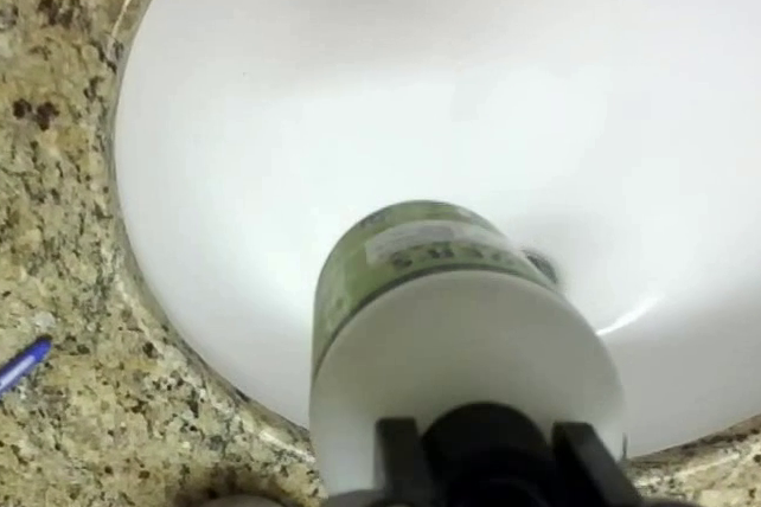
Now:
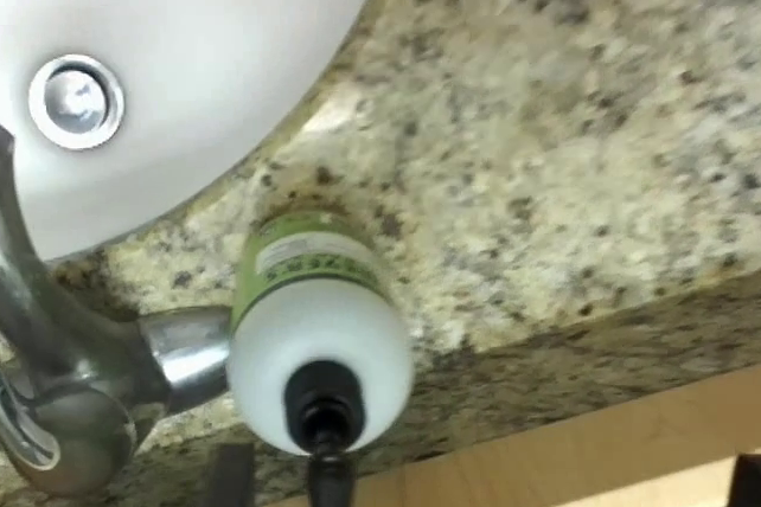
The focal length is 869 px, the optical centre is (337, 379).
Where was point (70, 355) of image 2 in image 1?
out of view
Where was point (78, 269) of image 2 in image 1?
hidden
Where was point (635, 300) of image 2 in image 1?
out of view
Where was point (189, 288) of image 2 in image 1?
out of view
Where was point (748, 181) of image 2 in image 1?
out of view
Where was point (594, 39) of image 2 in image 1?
out of view
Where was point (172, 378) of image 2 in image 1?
out of view
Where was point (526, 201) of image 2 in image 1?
out of view
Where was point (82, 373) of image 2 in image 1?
out of view
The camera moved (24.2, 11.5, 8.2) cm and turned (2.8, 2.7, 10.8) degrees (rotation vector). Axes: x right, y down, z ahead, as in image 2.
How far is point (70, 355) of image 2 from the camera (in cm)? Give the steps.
Same point in image 1: out of view, so can't triangulate
Estimated depth ≈ 36.5 cm
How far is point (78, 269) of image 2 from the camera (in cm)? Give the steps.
Same point in image 1: hidden, so can't triangulate
Estimated depth ≈ 40.7 cm
